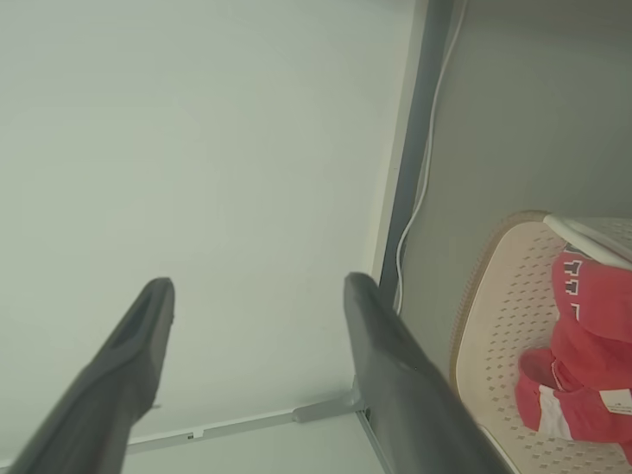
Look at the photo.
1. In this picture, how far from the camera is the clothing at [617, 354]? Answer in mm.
Approximately 439 mm.
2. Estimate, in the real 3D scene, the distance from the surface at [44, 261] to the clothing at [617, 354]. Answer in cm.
I'd say 79.2 cm.
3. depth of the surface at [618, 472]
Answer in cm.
It's about 46.9 cm away.
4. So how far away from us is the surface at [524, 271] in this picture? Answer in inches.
That's 19.9 in.
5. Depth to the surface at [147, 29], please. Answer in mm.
It's roughly 575 mm from the lens.
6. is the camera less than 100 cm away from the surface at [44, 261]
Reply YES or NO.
YES.
